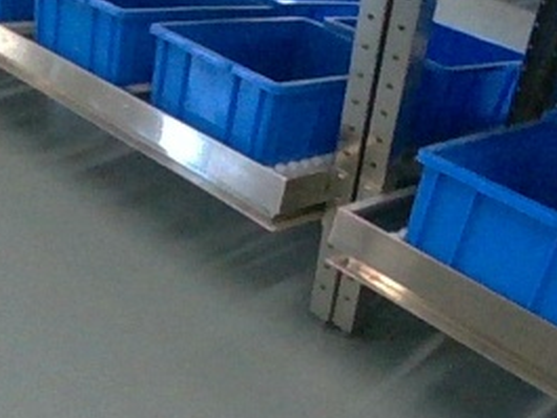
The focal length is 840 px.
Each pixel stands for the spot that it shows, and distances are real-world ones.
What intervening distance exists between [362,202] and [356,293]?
0.265 m

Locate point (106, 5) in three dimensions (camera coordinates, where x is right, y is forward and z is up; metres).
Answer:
(-0.375, 1.829, 0.437)

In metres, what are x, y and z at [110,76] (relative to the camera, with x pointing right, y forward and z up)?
(-0.377, 1.874, 0.292)

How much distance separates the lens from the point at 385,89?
1482 mm

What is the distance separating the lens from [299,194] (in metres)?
1.578

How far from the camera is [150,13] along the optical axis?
1.840 metres

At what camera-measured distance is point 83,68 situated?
189.5 cm

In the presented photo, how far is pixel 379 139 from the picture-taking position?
5.022 ft

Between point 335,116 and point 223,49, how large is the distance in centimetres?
36.8

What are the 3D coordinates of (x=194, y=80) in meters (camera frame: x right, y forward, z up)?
(-0.171, 1.687, 0.252)

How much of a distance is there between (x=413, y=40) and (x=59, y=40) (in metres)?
0.939

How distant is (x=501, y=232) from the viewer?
4.184 ft

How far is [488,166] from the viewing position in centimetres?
152.1

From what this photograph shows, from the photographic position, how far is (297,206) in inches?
62.45

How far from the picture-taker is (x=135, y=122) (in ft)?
5.875
